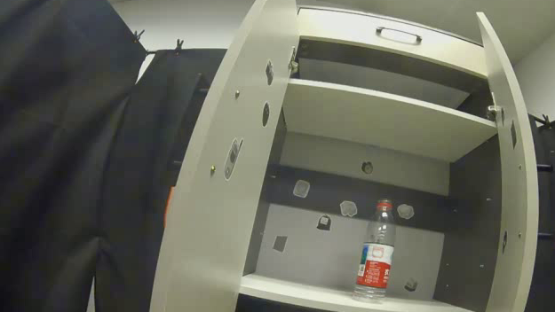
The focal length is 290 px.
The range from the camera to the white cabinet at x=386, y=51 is 60 cm.
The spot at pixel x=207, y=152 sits 25 cm from the camera.
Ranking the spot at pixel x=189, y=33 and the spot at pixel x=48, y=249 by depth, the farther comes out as the spot at pixel x=189, y=33.
